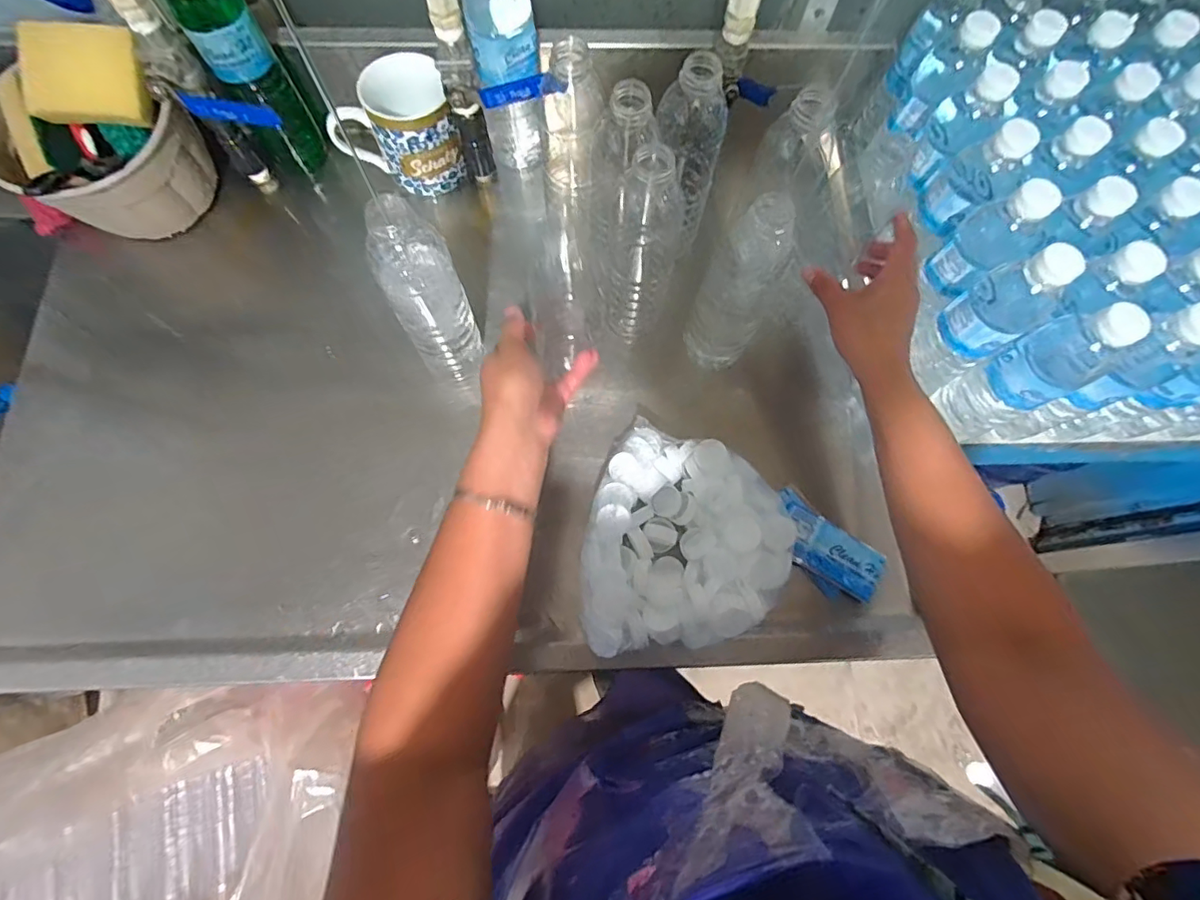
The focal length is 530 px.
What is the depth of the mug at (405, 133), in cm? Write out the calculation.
Opposite edges: (410, 52), (410, 194)
Real size ≈ 14.7 cm
Size in the image = 194 - 52 = 142 px
Depth = focal length · real size / size in the image = 530 · 14.7 / 142 = 54.9 cm
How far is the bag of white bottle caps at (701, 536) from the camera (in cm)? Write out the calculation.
Opposite edges: (639, 415), (639, 648)
Real size ≈ 20.8 cm
Size in the image = 648 - 415 = 233 px
Depth = focal length · real size / size in the image = 530 · 20.8 / 233 = 47.3 cm
